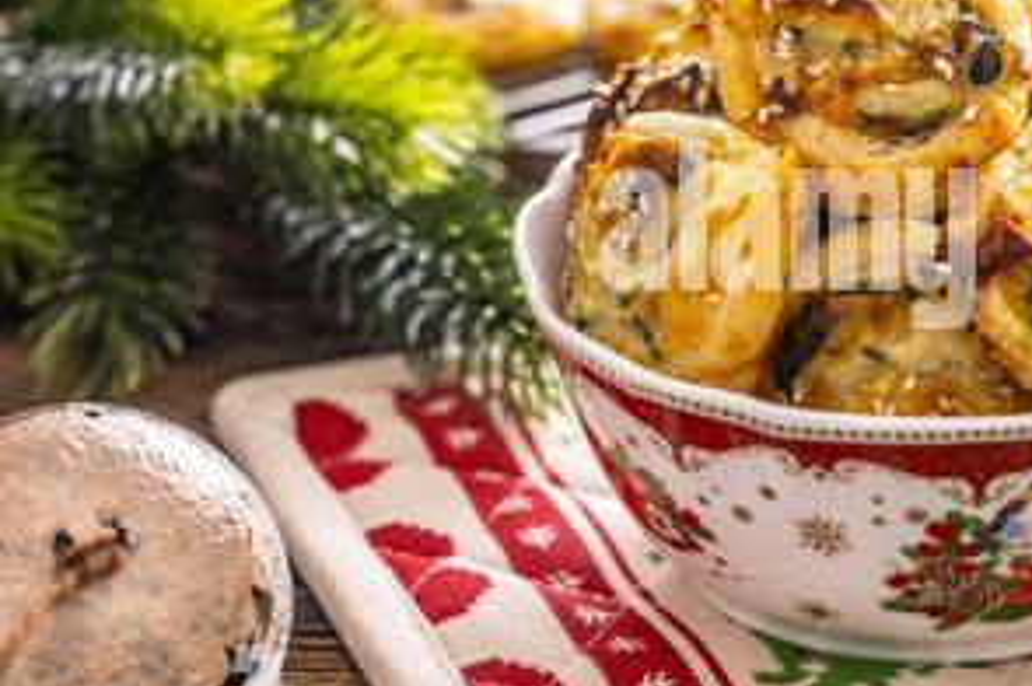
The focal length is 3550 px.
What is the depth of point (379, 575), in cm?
73.5
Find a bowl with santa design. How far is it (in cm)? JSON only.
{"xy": [921, 484], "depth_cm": 66.8}
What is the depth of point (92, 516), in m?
0.656
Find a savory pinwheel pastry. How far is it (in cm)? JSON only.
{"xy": [872, 40], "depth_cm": 67.4}
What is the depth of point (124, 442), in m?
0.670
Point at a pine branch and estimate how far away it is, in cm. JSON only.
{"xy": [421, 278], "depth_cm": 81.8}
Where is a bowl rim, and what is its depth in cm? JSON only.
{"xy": [928, 425], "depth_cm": 65.7}
